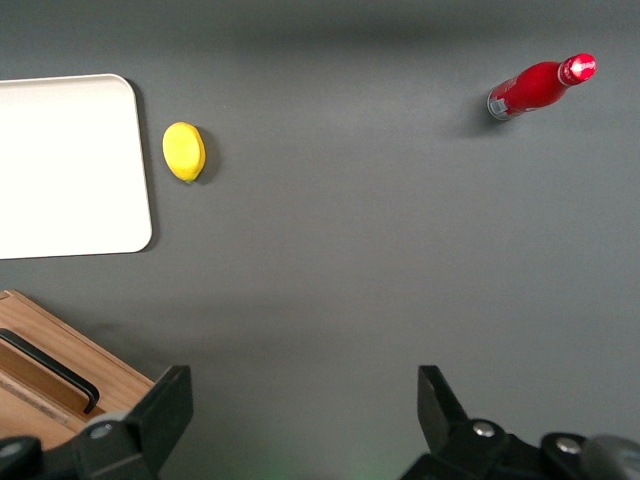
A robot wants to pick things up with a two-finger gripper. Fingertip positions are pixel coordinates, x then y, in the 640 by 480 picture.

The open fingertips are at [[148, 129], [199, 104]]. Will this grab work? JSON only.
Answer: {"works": false, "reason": "misses"}

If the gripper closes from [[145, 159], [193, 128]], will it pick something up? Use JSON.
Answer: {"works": false, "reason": "finger_hits_object"}

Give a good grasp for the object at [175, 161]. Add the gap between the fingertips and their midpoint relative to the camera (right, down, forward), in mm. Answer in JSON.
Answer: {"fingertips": [[167, 170], [214, 138]], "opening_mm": 87, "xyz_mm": [-202, -130, 581]}

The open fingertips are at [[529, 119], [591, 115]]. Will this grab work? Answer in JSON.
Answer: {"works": false, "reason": "misses"}

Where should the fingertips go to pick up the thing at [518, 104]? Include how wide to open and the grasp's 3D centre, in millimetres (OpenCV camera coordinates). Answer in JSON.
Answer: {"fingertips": [[549, 53], [569, 102]], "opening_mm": 56, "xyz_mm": [250, -173, 406]}

